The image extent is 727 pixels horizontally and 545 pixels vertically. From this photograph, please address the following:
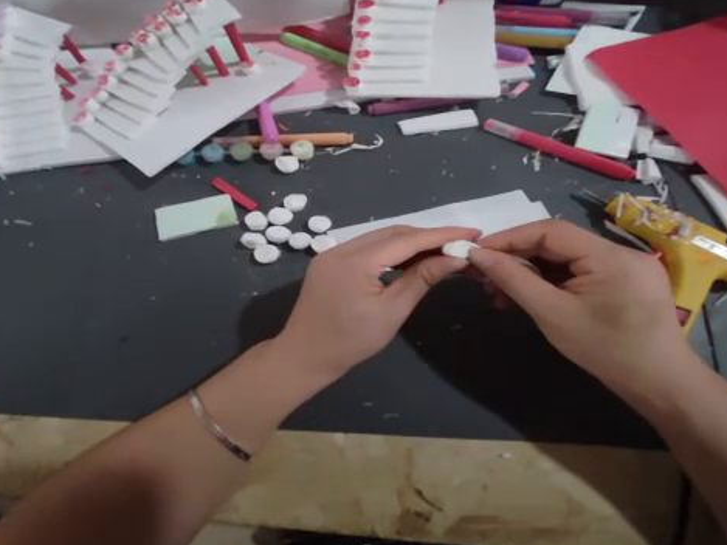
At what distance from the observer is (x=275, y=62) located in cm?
41.2

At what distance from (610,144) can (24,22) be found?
510 mm

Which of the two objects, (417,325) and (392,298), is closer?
(392,298)

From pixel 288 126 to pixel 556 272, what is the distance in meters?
0.28

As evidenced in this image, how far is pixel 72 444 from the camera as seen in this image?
1.068 feet

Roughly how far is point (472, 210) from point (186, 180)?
239 millimetres

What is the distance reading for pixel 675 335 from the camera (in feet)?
0.80

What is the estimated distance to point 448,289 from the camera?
34.2 cm

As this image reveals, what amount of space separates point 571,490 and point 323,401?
15.3cm

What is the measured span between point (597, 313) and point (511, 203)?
16.2cm

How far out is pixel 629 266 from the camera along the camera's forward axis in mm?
240

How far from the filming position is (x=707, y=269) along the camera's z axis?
33.0 centimetres

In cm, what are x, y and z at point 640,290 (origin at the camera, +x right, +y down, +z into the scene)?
(12.6, 1.0, 24.0)

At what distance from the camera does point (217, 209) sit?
380 millimetres

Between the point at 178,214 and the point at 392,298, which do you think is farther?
the point at 178,214

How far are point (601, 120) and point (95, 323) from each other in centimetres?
44.3

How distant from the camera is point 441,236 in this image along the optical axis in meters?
0.27

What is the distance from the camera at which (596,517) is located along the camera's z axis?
0.30 meters

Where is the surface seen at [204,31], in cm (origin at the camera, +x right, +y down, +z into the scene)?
(-12.8, -25.8, 36.0)

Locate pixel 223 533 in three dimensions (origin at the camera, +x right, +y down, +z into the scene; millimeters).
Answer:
(-122, 295, 440)
